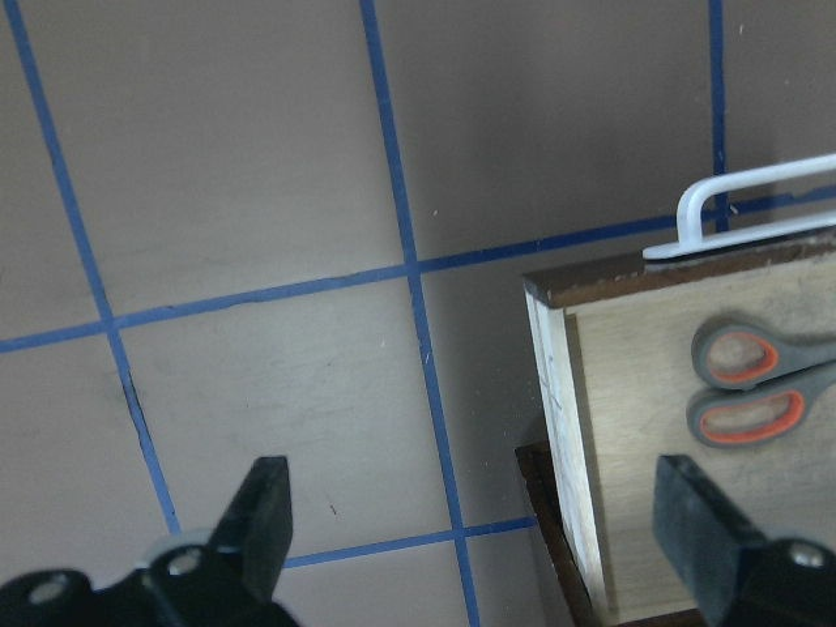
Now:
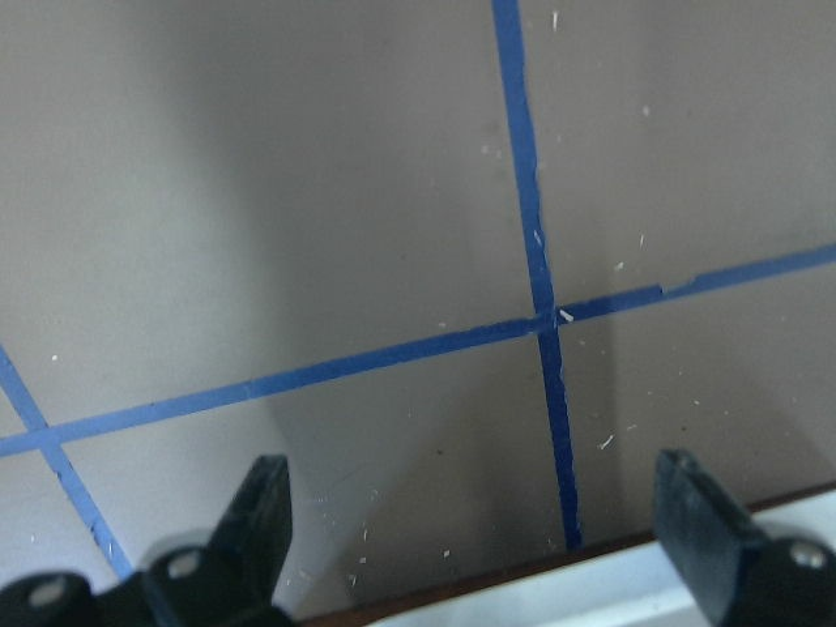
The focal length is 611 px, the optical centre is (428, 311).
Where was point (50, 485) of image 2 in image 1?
[404, 303]
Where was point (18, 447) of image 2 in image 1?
[394, 274]
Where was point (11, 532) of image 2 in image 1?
[370, 337]
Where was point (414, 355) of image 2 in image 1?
[639, 230]
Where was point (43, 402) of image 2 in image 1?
[418, 244]
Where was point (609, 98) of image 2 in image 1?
[765, 78]
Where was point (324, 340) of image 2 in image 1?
[588, 215]
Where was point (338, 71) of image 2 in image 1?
[622, 56]
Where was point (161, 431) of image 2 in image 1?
[480, 270]
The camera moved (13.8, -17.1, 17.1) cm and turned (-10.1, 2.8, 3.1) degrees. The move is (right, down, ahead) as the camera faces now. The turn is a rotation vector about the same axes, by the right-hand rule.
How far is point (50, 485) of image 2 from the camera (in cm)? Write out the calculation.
Match in image 1: (404, 303)
Lens distortion: small
Without the rotation = (404, 303) rotated by (10.1, -2.8, -3.1) degrees = (370, 196)
Shift in x = 370 - 50 = 320 px
Pixels from centre = 370 - 428 = -58 px
Depth = (focal length · move right - pixels from centre · move ahead) / shift = (611 · 13.8 - (-58) · 17.1) / 320 = (8431.8 - (-991.8)) / 320 = 9423.6 / 320 = 29.4 cm
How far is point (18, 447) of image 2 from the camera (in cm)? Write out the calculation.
Match in image 1: (394, 274)
Lens distortion: small
Without the rotation = (394, 274) rotated by (10.1, -2.8, -3.1) degrees = (358, 166)
Shift in x = 358 - 18 = 340 px
Pixels from centre = 358 - 428 = -70 px
Depth = (focal length · move right - pixels from centre · move ahead) / shift = (611 · 13.8 - (-70) · 17.1) / 340 = (8431.8 - (-1197)) / 340 = 9628.8 / 340 = 28.3 cm
